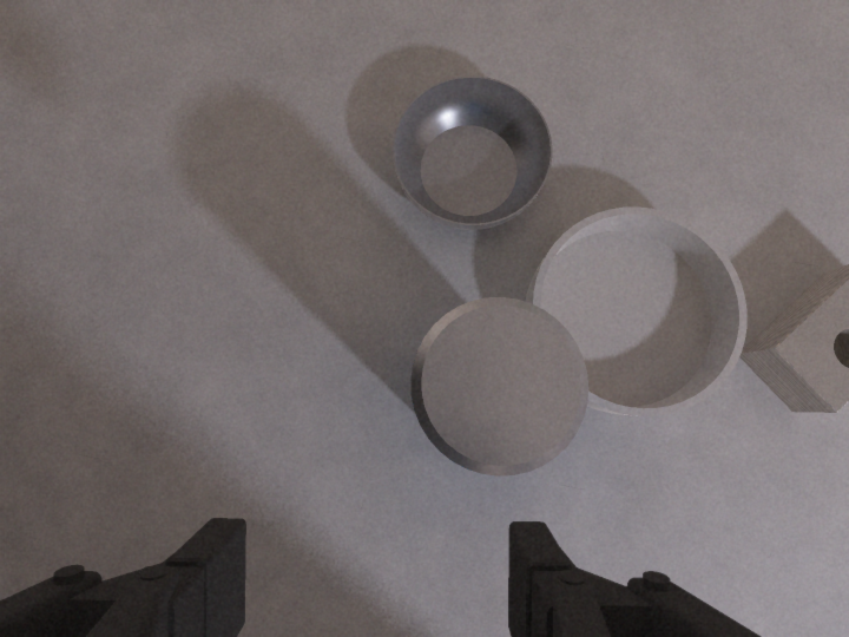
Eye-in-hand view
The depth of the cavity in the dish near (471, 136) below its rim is 2.8 cm.
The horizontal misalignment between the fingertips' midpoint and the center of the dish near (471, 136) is 19.0 cm.
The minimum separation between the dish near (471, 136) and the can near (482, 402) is 6.0 cm.
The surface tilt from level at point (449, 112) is 46 deg.
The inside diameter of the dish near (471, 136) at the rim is 9.1 cm.
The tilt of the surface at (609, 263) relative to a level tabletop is 0 deg.
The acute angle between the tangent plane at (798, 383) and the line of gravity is 1 deg.
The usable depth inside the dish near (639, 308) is 2.7 cm.
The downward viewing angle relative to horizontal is 81 deg.
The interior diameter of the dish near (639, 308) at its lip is 10.8 cm.
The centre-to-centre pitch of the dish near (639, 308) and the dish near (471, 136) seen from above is 13.1 cm.
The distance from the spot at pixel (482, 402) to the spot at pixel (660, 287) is 18.2 cm.
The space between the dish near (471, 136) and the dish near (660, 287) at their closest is 2.6 cm.
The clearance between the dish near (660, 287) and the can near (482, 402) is 0.8 cm.
